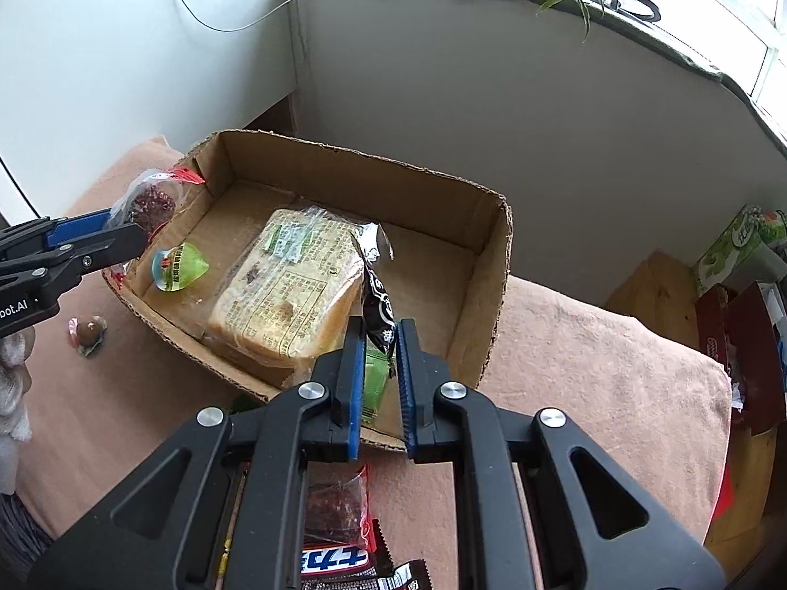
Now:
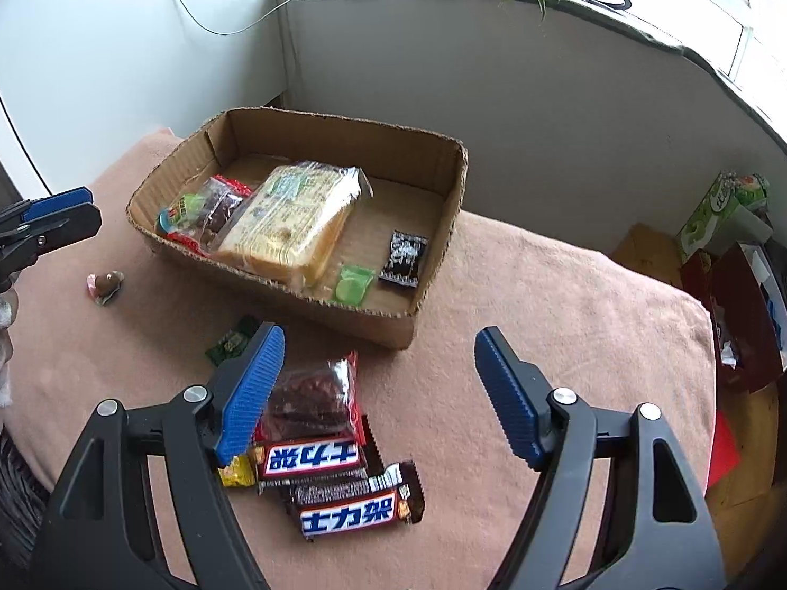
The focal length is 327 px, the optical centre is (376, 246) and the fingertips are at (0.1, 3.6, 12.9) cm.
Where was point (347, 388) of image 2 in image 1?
[359, 505]
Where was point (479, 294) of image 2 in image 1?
[509, 379]
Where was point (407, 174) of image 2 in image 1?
[433, 224]
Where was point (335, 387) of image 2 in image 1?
[345, 505]
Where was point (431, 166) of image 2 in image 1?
[463, 217]
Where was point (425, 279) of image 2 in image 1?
[460, 372]
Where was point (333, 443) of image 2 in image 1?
[342, 549]
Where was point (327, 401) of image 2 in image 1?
[337, 519]
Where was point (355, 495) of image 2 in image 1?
out of view
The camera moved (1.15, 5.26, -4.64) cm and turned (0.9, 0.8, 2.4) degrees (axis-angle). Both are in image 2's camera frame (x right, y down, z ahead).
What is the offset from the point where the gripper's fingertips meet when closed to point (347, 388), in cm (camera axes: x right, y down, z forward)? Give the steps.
Same point in image 1: (359, 505)
Lens distortion: too large to triangulate
Depth ~ 16.8 cm
Right of the camera ~ -1.6 cm
Down from the camera ~ 7.9 cm
From the fingertips = (right, down, depth) - fingertips = (-1.6, 7.9, 16.8) - (0.1, 3.6, 12.9) = (-1.7, 4.3, 3.9) cm
Would closing now pinch that exact spot? no
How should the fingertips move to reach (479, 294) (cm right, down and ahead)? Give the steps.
Same point in image 1: (509, 379)
Lens distortion: too large to triangulate
Depth ~ 24.2 cm
Right of the camera ~ 8.0 cm
Down from the camera ~ 3.8 cm
From the fingertips = (right, down, depth) - fingertips = (8.0, 3.8, 24.2) - (0.1, 3.6, 12.9) = (7.9, 0.2, 11.3) cm
Would closing now pinch that exact spot? no
